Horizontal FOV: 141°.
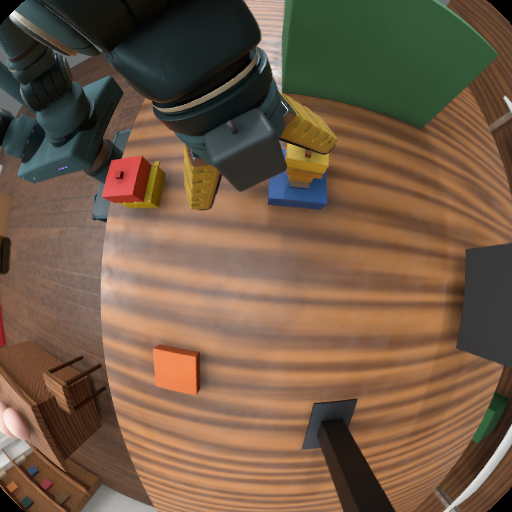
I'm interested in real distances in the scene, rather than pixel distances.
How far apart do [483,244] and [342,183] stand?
42.4 cm

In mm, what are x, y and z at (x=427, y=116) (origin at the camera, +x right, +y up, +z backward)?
(361, 293, -258)

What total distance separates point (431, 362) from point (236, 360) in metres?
0.385

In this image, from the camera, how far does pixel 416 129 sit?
30.5 centimetres

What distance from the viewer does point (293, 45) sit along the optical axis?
0.641 ft

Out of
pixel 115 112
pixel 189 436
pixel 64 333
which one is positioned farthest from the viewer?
pixel 115 112

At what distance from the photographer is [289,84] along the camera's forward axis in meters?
0.285

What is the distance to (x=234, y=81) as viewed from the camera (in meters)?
0.067

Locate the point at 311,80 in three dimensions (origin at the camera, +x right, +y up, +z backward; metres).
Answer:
(0.098, 0.311, -0.267)

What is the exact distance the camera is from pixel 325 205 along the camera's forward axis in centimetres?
29.5

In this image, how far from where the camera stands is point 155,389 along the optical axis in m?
0.279

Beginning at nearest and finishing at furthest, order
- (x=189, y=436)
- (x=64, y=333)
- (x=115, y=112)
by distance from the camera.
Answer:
1. (x=189, y=436)
2. (x=64, y=333)
3. (x=115, y=112)

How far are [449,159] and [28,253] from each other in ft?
10.143

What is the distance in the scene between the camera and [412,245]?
11.35 inches

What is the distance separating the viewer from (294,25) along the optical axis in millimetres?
156

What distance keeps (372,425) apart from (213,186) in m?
0.482

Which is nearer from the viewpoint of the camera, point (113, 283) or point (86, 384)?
point (113, 283)

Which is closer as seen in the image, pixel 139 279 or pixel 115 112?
pixel 139 279

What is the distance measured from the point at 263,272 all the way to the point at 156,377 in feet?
0.774

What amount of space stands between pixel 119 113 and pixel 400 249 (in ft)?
7.557

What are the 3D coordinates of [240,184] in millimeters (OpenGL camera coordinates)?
(-8, 38, -106)

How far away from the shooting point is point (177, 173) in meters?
0.302
